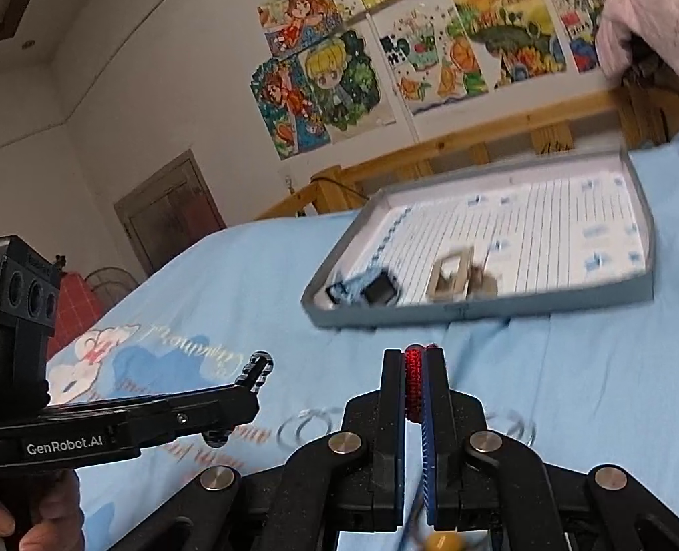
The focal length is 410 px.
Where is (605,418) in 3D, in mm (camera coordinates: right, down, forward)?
(139, 80, 177)

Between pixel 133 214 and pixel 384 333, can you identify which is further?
pixel 133 214

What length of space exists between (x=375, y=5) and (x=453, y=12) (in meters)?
0.25

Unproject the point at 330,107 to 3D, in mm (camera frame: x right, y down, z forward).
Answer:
(-43, -573, 1333)

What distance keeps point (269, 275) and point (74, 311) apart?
1.89m

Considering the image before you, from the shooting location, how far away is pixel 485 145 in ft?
3.68

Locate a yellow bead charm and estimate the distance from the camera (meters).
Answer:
(446, 546), 0.151 meters

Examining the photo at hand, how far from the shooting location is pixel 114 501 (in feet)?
0.90

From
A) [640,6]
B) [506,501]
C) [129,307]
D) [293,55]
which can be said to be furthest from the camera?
[293,55]

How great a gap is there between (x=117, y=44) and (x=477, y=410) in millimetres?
2321

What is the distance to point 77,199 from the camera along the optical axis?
2284 mm

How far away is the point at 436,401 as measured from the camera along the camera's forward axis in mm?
96

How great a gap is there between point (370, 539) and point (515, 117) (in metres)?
1.14

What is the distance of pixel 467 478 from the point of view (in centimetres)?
7.2

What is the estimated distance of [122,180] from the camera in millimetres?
2115

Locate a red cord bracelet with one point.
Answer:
(414, 383)

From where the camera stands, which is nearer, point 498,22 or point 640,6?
point 640,6

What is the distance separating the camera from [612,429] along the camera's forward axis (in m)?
0.17

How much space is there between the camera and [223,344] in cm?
48.3
